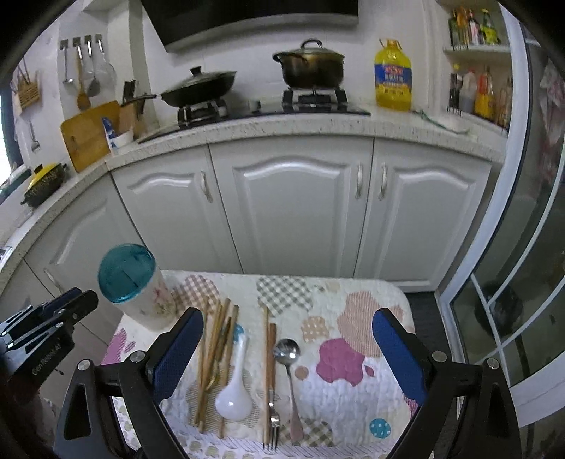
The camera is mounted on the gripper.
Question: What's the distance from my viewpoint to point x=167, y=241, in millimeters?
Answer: 814 mm

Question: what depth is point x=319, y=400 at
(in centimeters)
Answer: 25.4 cm

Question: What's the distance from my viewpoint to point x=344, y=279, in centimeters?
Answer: 41.4 cm

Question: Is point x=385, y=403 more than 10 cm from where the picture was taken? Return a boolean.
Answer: true

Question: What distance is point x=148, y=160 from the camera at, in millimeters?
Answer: 559 mm

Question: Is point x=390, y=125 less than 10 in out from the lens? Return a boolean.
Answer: false

